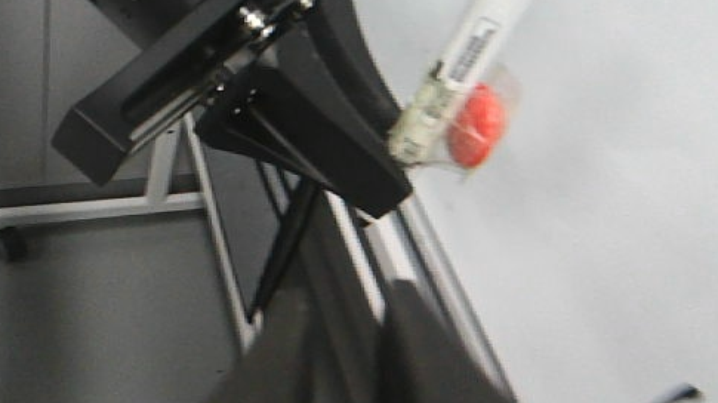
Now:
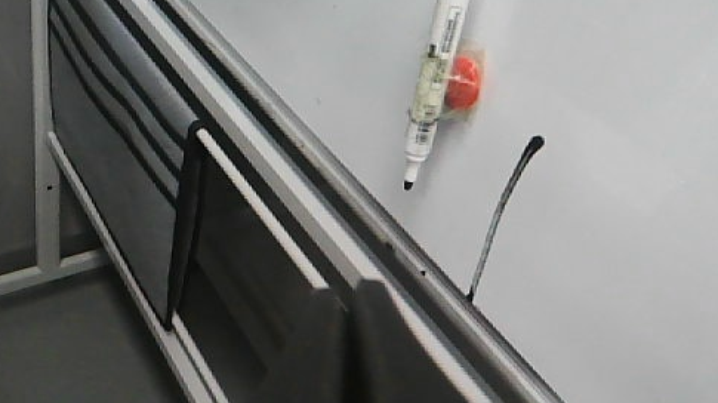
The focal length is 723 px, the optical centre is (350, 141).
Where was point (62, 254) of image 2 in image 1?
[170, 190]
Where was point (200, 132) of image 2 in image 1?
hidden
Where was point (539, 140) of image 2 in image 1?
[697, 395]
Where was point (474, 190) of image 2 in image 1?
[602, 396]
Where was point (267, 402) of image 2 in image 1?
on the gripper
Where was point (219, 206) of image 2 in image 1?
[322, 239]
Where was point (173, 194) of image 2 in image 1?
[280, 211]
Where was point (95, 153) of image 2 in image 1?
hidden
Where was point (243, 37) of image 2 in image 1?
hidden
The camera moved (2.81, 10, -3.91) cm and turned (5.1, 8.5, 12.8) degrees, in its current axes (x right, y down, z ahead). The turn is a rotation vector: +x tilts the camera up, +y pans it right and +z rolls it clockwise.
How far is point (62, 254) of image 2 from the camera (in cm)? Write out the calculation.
Match in image 1: (170, 190)
Lens distortion: small
With the camera's turn undone = (170, 190) rotated by (-5.1, -8.5, -12.8) degrees = (73, 313)
Parallax in y = 313 - 254 = 59 px
Pixels from centre = 313 - 141 = 172 px
Depth = (focal length * move down - pixels from centre * move ahead) / parallax = (723 * 10 - 172 * (-3.91)) / 59 = (7230 - (-672.52)) / 59 = 7902.52 / 59 = 133.9 cm
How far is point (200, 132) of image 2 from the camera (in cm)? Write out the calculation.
Match in image 1: hidden, so can't triangulate
Estimated depth: about 65.1 cm
